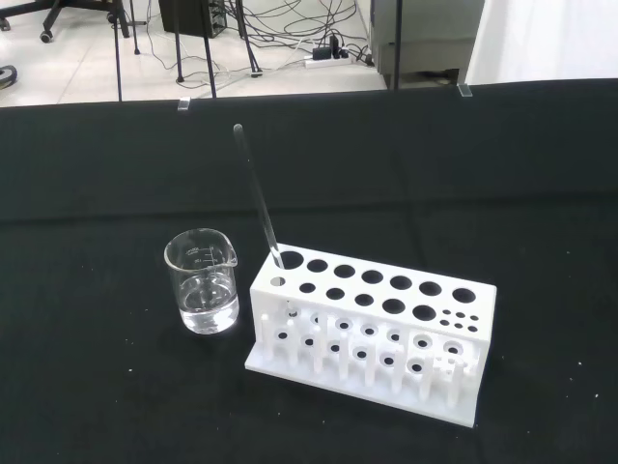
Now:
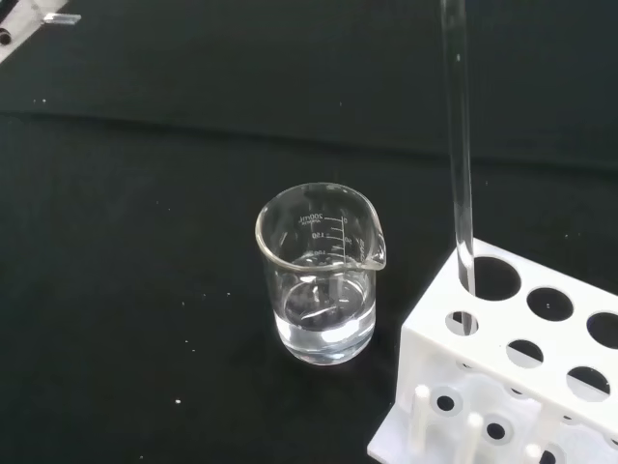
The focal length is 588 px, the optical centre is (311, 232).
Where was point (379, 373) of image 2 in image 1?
[245, 331]
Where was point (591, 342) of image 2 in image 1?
[336, 278]
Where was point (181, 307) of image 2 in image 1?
[118, 323]
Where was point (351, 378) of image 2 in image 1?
[230, 337]
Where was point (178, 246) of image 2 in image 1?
[106, 290]
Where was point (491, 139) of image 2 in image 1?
[292, 197]
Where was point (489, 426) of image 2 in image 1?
[306, 341]
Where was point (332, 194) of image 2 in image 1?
[203, 234]
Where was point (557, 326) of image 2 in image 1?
[320, 274]
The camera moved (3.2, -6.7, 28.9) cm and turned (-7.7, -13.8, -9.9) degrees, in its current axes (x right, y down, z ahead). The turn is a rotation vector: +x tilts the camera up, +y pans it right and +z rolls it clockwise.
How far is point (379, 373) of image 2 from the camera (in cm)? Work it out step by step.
In image 1: (245, 331)
Lens distortion: small
With the camera's turn undone = (245, 331) rotated by (7.7, 13.8, 9.9) degrees = (378, 251)
Parallax in y = 251 - 373 = -122 px
Pixels from centre = 251 - 232 = 19 px
Depth = (focal length * move down - pixels from centre * move ahead) / parallax = (588 * (-6.7) - 19 * 28.9) / (-122) = (-3939.6 - 549.1) / (-122) = -4488.7 / (-122) = 36.8 cm
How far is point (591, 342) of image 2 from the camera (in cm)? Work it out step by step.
In image 1: (336, 278)
Lens distortion: small
With the camera's turn undone = (336, 278) rotated by (7.7, 13.8, 9.9) degrees = (480, 215)
Parallax in y = 215 - 342 = -127 px
Pixels from centre = 215 - 232 = -17 px
Depth = (focal length * move down - pixels from centre * move ahead) / parallax = (588 * (-6.7) - (-17) * 28.9) / (-127) = (-3939.6 - (-491.3)) / (-127) = -3448.3 / (-127) = 27.2 cm
